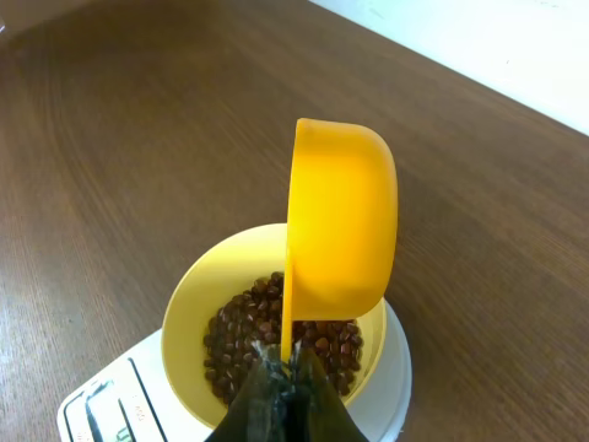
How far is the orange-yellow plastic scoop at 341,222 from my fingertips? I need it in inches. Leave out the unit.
1.5
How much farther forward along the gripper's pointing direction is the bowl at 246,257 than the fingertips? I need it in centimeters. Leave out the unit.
14.8
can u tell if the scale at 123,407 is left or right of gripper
left
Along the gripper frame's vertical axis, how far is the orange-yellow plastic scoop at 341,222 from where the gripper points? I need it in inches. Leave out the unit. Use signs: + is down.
-1.1
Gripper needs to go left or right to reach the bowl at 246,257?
left
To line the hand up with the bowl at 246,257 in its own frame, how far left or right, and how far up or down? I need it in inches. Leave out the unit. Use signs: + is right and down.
-1.2, 2.2
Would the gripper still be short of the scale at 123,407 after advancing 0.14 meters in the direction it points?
no
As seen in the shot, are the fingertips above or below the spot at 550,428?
above
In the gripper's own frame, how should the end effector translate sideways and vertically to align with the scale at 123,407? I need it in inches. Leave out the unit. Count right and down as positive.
-4.4, 5.7
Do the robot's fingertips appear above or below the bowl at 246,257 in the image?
below
